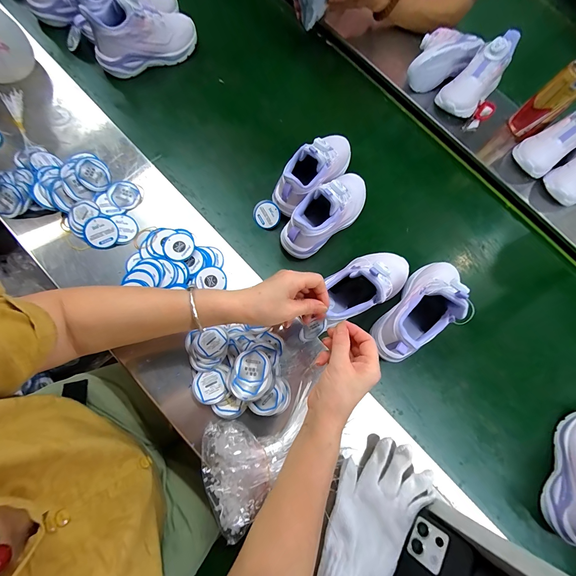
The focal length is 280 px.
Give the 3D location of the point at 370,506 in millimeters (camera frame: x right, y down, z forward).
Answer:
(112, 297, 386)

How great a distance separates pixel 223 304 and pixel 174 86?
1.784ft

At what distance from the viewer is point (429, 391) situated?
1.609 ft

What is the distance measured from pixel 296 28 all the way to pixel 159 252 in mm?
642

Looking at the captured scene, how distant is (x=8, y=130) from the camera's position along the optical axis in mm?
446

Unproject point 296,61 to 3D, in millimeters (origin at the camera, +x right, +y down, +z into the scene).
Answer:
(20, -536, 673)

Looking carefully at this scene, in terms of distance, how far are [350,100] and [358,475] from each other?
2.437ft

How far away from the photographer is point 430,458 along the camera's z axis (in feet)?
1.482

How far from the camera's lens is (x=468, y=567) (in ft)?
1.112

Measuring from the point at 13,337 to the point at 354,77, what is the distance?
31.43 inches

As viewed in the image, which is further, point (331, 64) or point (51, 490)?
point (331, 64)

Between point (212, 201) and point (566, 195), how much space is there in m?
0.743

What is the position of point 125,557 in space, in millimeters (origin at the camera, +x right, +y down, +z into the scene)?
(-139, 230, 243)

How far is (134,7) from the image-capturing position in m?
0.476

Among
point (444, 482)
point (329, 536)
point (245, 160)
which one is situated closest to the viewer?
point (329, 536)

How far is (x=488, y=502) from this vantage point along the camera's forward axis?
1.476 ft

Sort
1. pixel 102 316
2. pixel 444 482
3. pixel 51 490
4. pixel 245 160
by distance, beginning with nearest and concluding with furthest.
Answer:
pixel 51 490 < pixel 102 316 < pixel 444 482 < pixel 245 160

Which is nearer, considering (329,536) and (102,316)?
(102,316)

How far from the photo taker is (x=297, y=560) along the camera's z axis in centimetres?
27.2

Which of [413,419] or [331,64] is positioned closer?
[413,419]

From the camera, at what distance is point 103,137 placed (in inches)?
19.21

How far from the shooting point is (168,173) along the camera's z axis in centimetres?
51.4

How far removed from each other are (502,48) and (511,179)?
0.850ft
